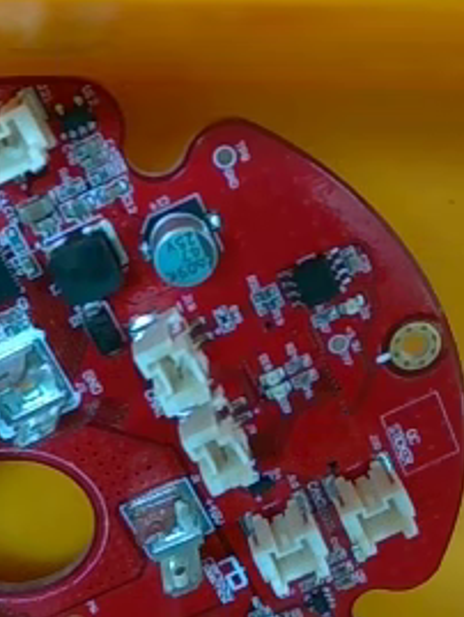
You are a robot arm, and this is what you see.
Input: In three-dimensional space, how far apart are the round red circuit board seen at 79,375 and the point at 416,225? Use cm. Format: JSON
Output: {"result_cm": 4.6}
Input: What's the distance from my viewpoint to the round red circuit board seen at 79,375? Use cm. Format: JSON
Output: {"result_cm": 10.6}
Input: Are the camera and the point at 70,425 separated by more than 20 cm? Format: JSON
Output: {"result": false}
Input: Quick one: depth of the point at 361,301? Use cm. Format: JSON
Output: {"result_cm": 11.0}
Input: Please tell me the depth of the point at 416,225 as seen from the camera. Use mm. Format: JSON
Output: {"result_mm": 115}
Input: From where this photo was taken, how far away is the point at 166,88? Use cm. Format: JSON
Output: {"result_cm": 10.3}
